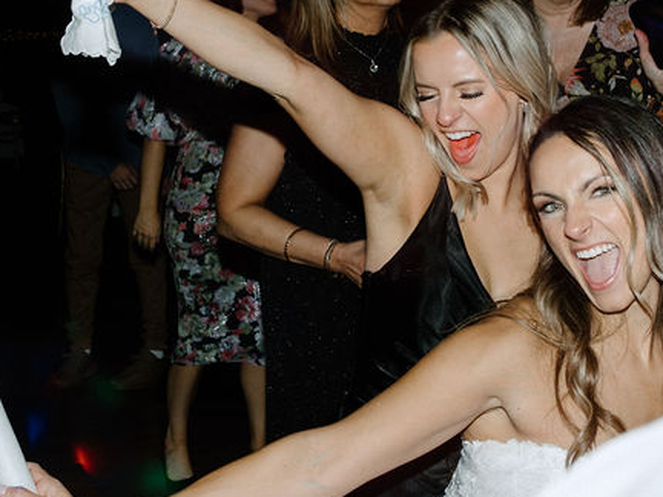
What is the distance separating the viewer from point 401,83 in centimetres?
223

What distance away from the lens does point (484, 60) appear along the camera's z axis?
2.09 metres

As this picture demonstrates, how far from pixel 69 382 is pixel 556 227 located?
11.7 ft

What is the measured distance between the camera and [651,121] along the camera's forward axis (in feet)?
5.83

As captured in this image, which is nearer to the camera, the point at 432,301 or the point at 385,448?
the point at 385,448

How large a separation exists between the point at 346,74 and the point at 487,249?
846mm

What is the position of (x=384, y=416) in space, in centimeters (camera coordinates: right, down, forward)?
(7, 23, 165)

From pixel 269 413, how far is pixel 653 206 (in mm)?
1454

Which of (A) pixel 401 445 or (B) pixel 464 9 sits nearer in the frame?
(A) pixel 401 445

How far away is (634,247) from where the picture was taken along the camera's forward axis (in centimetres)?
175

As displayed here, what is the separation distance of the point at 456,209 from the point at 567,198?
401 millimetres

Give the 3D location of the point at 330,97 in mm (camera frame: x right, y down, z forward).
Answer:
(-1, -256, 1984)

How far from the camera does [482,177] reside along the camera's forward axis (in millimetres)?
2151

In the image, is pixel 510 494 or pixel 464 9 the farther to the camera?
pixel 464 9

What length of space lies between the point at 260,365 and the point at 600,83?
1.50 m

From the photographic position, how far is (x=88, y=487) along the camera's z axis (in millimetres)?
3951

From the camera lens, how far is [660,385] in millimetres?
1806

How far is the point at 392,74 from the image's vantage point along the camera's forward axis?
2879 millimetres

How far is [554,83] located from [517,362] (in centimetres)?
68

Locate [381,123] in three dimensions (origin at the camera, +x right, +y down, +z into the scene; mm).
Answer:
(89, -223, 2092)

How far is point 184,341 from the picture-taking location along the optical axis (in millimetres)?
3900
